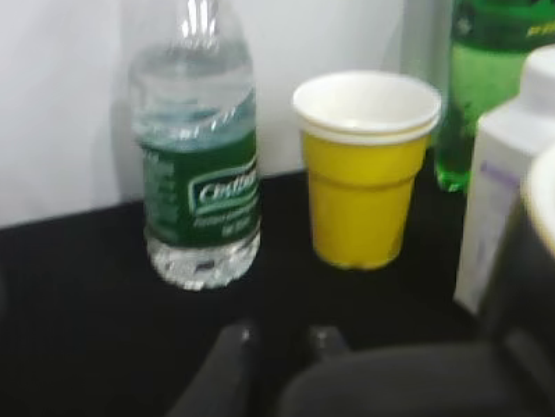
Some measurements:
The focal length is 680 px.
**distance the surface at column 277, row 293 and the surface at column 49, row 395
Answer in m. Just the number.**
0.113

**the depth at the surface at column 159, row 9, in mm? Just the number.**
285

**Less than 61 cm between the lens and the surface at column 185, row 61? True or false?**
True.

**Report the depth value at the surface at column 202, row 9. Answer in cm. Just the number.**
28.4

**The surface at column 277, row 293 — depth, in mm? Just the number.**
333

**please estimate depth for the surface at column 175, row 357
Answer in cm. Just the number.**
29.4

